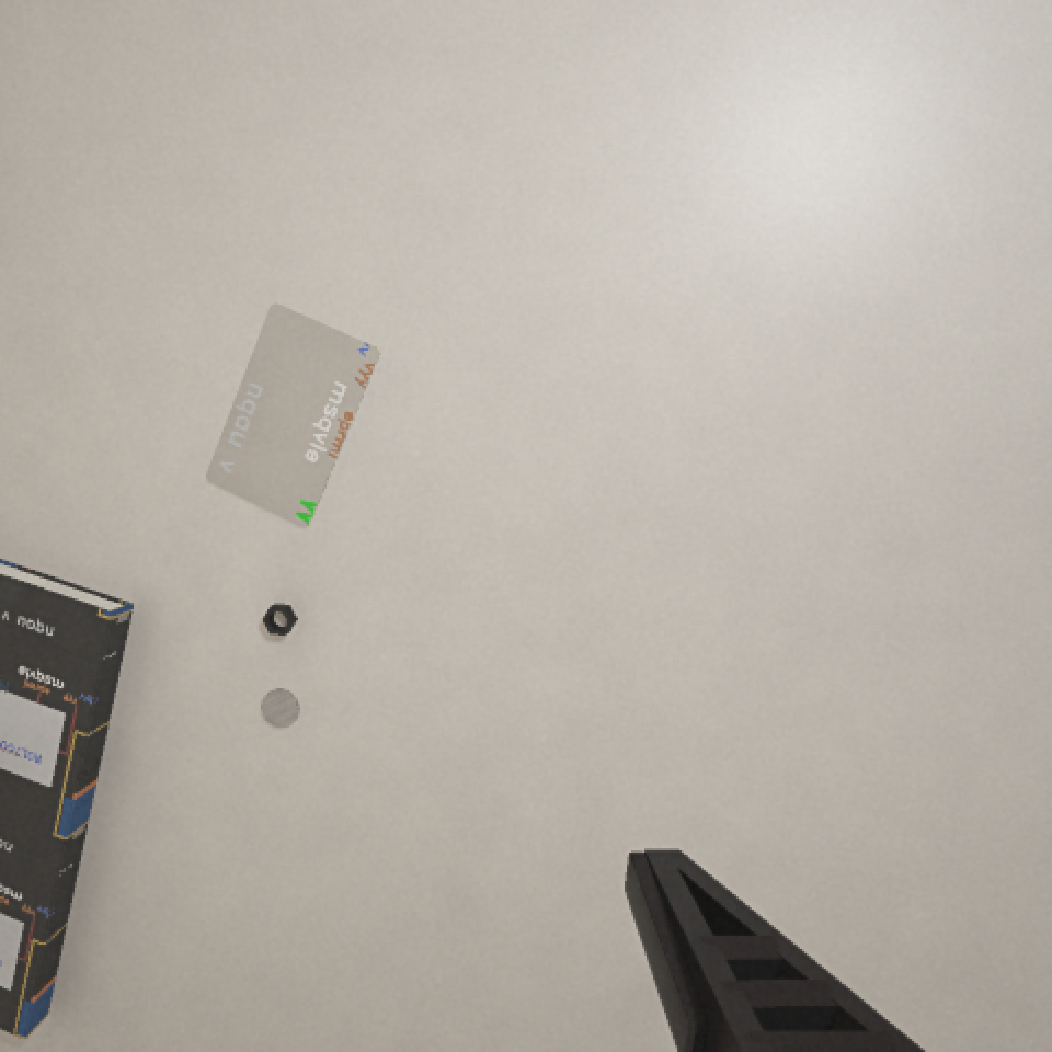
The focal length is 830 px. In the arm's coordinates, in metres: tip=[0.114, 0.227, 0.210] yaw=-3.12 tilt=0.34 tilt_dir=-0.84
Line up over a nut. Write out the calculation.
Nut: pixel (272, 623)
Spot straight below the gripper: (513, 549)
Error right in the image ≈ -0.108 m
Error up in the image ≈ -0.037 m
Image right, in the arm's axes = (cos(yaw), sin(yaw)) = (cos(-3.12), sin(-3.12)) = (-1.000, -0.022)
Image up, in the arm's axes = (-sin(yaw), cos(yaw)) = (0.022, -1.000)
Move = error right × image right + error up × image up = -0.108 × (-1.000, -0.022) + (-0.037) × (0.022, -1.000) = (0.107, 0.039) m
Goal = tip + move = (0.114, 0.227) + (0.107, 0.039) = (0.221, 0.266) m
Length of the move = √(0.107² + 0.039²) = 0.114 m
Lined up before moving (within 0.02 m)? 0.114 ≥ 0.02, so no
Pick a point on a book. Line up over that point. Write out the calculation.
Book: pixel (12, 717)
Spot straight below the gripper: (513, 549)
Error right in the image ≈ -0.236 m
Error up in the image ≈ -0.086 m
Image right, in the arm's axes = (cos(yaw), sin(yaw)) = (cos(-3.12), sin(-3.12)) = (-1.000, -0.022)
Image up, in the arm's axes = (-sin(yaw), cos(yaw)) = (0.022, -1.000)
Move = error right × image right + error up × image up = -0.236 × (-1.000, -0.022) + (-0.086) × (0.022, -1.000) = (0.234, 0.091) m
Goal = tip + move = (0.114, 0.227) + (0.234, 0.091) = (0.348, 0.318) m
Length of the move = √(0.234² + 0.091²) = 0.251 m
Lined up before moving (within 0.02 m)? 0.251 ≥ 0.02, so no
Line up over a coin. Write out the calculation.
Coin: pixel (279, 709)
Spot straight below the gripper: (513, 549)
Error right in the image ≈ -0.106 m
Error up in the image ≈ -0.078 m
Image right, in the arm's axes = (cos(yaw), sin(yaw)) = (cos(-3.12), sin(-3.12)) = (-1.000, -0.022)
Image up, in the arm's axes = (-sin(yaw), cos(yaw)) = (0.022, -1.000)
Move = error right × image right + error up × image up = -0.106 × (-1.000, -0.022) + (-0.078) × (0.022, -1.000) = (0.104, 0.080) m
Goal = tip + move = (0.114, 0.227) + (0.104, 0.080) = (0.218, 0.307) m
Length of the move = √(0.104² + 0.080²) = 0.131 m
Lined up before moving (within 0.02 m)? 0.131 ≥ 0.02, so no
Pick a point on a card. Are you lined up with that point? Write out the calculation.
Card: pixel (292, 415)
Spot straight below the gripper: (513, 549)
Error right in the image ≈ -0.098 m
Error up in the image ≈ 0.057 m
Image right, in the arm's axes = (cos(yaw), sin(yaw)) = (cos(-3.12), sin(-3.12)) = (-1.000, -0.022)
Image up, in the arm's axes = (-sin(yaw), cos(yaw)) = (0.022, -1.000)
Move = error right × image right + error up × image up = -0.098 × (-1.000, -0.022) + 0.057 × (0.022, -1.000) = (0.099, -0.055) m
Goal = tip + move = (0.114, 0.227) + (0.099, -0.055) = (0.213, 0.172) m
Length of the move = √(0.099² + (-0.055)²) = 0.113 m
Lined up (within 0.02 m)? 0.113 ≥ 0.02, so no
